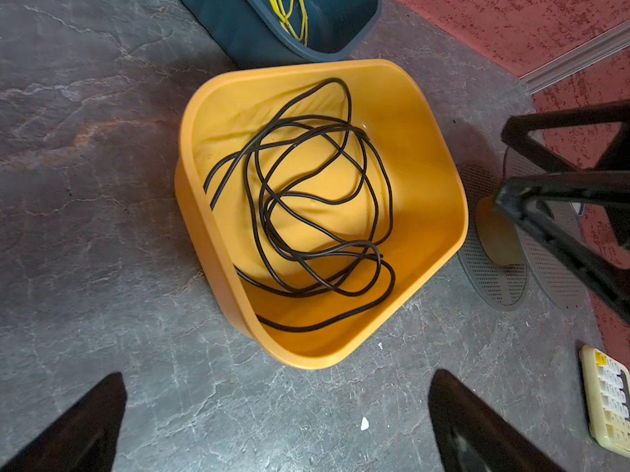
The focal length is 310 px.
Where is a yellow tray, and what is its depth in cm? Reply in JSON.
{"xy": [236, 102], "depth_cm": 20.0}
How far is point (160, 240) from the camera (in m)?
0.199
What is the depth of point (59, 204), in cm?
17.5
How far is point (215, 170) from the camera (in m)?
0.223
